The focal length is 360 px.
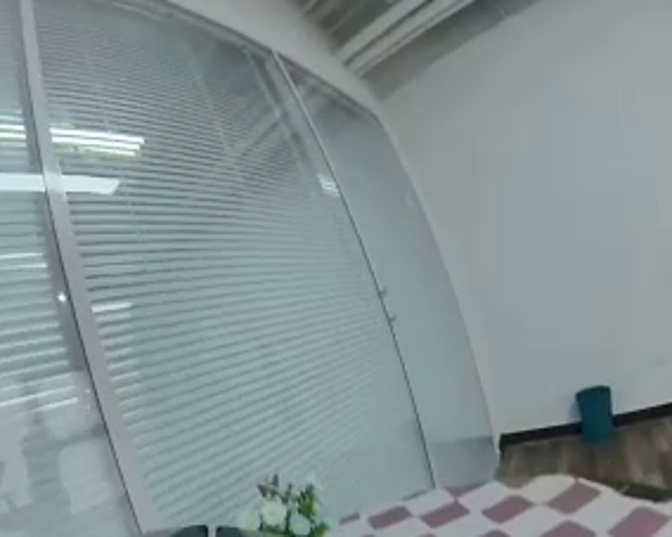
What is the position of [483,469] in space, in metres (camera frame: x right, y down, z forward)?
(0.871, 1.034, 1.797)

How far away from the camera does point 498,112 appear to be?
2363 millimetres

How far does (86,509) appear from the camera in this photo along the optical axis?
0.356 meters

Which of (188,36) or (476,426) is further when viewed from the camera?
(476,426)

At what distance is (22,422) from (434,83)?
114.25 inches

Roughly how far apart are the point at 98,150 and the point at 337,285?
30.67 inches

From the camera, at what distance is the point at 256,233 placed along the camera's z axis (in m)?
0.950

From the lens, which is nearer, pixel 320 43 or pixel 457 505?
pixel 457 505

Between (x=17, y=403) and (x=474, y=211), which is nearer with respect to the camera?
(x=17, y=403)

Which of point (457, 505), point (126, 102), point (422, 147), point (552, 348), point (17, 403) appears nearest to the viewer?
point (17, 403)

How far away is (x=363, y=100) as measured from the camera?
2.386 m

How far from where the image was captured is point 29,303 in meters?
0.420

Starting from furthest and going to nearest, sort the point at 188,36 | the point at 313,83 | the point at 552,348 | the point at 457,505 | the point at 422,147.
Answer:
1. the point at 422,147
2. the point at 552,348
3. the point at 313,83
4. the point at 188,36
5. the point at 457,505

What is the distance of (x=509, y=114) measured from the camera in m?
2.329

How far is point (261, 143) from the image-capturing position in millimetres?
1167

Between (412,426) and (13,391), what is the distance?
4.047ft

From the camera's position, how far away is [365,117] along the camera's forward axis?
88.78 inches

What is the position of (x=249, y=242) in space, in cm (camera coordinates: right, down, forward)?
(-21.5, -7.1, 91.2)

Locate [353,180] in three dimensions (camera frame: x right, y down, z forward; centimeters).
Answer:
(8.2, -37.9, 163.0)

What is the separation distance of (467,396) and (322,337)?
1.238m

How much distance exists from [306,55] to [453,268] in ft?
4.958

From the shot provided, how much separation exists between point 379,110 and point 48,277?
2.561 meters

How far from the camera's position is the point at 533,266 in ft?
7.292
